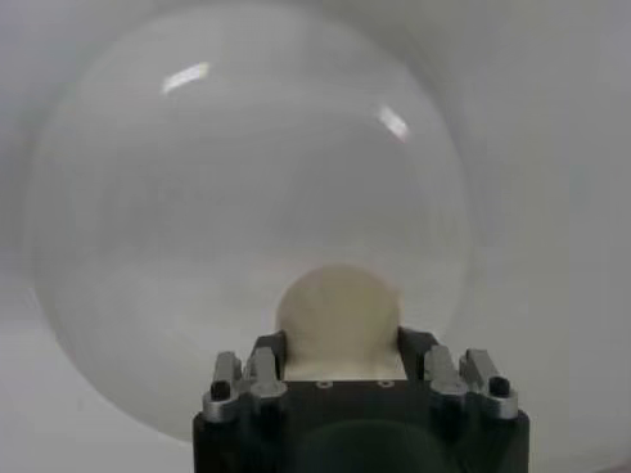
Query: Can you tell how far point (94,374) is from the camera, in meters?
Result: I'd estimate 0.313 m.
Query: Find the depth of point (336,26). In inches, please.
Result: Depth: 13.7 in.
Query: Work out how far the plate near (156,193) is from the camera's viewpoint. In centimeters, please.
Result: Around 31.7 cm.
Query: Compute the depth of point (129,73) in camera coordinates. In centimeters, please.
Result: Somewhere near 30.8 cm.
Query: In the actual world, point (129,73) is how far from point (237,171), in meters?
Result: approx 0.101 m
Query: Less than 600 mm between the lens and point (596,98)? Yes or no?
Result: yes
